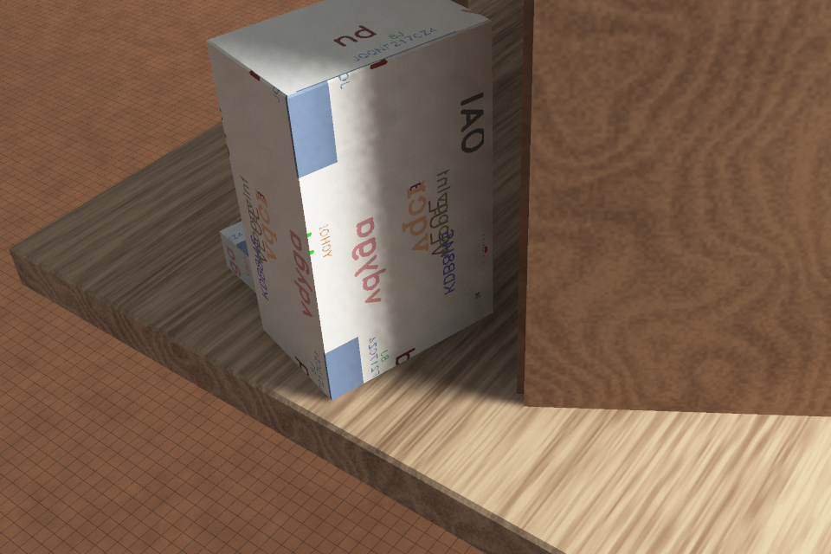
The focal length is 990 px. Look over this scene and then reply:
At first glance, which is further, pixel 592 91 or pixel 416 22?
pixel 416 22

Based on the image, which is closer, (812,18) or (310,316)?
(812,18)

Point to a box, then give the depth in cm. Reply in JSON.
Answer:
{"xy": [363, 177], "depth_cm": 40.7}

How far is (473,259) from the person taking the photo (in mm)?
476

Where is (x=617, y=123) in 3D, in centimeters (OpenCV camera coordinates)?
(7.3, -5.6, 35.9)

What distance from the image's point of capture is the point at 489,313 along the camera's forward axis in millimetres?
506

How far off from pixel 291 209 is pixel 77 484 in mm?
1365

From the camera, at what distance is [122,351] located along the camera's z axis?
6.133 ft

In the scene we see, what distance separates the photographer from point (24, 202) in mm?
2284

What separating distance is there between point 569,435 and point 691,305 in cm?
8.1

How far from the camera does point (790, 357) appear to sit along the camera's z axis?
1.385 feet

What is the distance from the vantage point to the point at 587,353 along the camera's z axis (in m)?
0.432

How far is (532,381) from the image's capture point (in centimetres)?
44.6

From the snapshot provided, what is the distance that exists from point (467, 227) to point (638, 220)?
9.9 cm

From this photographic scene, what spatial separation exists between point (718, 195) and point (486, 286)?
0.147m

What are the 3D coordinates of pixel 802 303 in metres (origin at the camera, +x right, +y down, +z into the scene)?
(0.158, 0.011, 0.403)

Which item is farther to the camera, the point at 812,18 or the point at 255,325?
the point at 255,325

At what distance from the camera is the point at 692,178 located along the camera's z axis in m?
0.371
